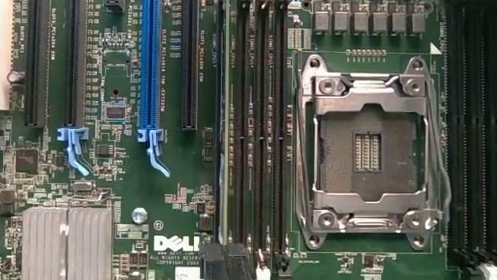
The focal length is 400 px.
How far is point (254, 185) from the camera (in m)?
0.21
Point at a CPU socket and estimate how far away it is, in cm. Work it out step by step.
Pixel: (367, 170)
Opposite edges: (368, 74), (368, 233)
Apparent span = 233 - 74 = 159 px
True span ~ 8.4 cm
Distance from the camera = focal length * true span / apparent span = 400 * 8.4 / 159 = 21.1 cm
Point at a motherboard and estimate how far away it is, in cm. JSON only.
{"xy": [253, 62], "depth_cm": 21.3}
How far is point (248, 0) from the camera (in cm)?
20.7
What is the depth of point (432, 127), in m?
0.21
